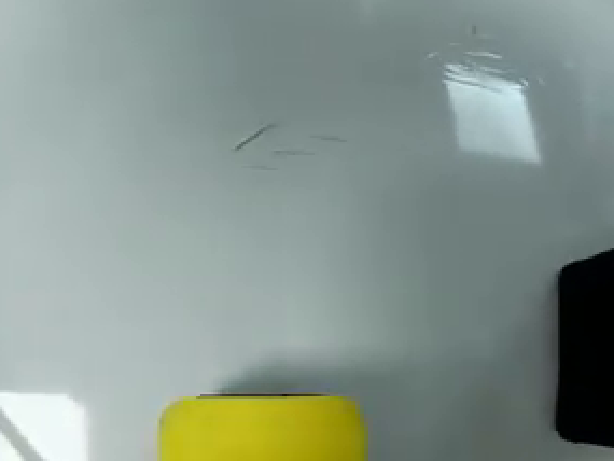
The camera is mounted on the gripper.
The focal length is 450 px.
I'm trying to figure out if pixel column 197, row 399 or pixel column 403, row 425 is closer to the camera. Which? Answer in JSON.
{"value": "pixel column 197, row 399"}
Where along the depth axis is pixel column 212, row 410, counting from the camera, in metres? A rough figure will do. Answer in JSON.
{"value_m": 0.09}
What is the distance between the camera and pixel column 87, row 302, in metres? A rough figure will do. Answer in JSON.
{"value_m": 0.14}
